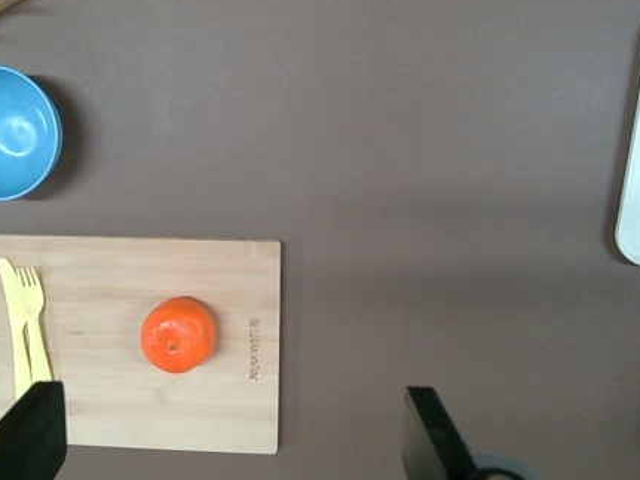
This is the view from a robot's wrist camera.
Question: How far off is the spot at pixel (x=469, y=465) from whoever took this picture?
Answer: about 122 millimetres

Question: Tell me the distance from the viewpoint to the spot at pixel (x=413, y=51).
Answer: about 597 millimetres

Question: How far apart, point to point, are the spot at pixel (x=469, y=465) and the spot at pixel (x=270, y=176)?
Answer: about 510 millimetres

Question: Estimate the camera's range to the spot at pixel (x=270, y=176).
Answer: about 613 millimetres

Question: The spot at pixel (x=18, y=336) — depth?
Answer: about 614 millimetres

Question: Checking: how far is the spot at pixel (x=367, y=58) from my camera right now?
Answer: about 596 millimetres

